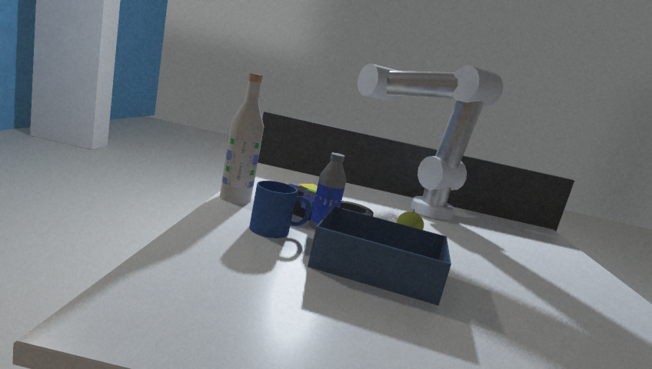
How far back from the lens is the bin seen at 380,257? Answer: 73.0 centimetres
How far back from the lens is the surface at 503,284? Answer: 87.9 centimetres
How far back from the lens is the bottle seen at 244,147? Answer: 97.9 centimetres
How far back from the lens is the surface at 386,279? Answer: 73.5 centimetres
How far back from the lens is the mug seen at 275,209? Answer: 84.1 centimetres
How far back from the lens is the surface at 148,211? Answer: 252.0 centimetres
